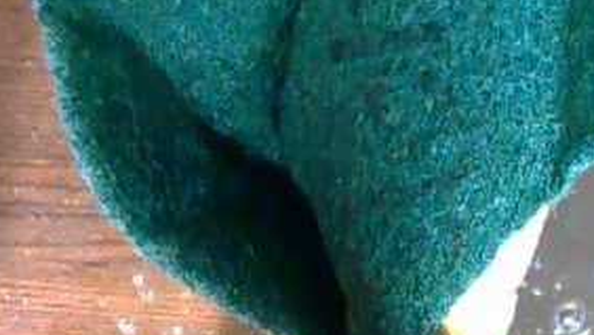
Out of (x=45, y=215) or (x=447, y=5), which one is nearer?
(x=447, y=5)

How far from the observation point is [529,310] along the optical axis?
282 mm

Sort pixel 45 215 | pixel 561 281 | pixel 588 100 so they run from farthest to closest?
pixel 561 281 → pixel 45 215 → pixel 588 100

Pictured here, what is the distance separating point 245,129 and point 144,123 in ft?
0.038

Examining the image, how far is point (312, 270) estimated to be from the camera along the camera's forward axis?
0.085m

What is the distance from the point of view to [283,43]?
82 millimetres

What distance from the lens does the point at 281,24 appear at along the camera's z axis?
0.081 meters

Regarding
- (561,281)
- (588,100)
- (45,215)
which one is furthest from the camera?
(561,281)

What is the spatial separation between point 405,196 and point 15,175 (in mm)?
197

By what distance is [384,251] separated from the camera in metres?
0.078

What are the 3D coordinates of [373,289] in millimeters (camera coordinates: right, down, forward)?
(9, 14, 79)

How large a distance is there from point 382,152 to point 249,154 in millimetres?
18

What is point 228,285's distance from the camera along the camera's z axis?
0.082 meters

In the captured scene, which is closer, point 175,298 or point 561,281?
point 175,298

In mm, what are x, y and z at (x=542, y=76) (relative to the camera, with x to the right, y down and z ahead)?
(28, -10, 73)

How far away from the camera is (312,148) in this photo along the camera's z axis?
0.267ft

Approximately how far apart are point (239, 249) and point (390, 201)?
0.019 m

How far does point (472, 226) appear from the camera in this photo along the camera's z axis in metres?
0.075

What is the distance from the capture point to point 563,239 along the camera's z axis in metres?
0.278

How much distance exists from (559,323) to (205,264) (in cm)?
24.3

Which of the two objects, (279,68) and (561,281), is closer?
(279,68)

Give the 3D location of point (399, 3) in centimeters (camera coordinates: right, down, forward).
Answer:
(1.2, -1.8, 7.5)

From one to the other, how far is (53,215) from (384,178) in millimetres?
193
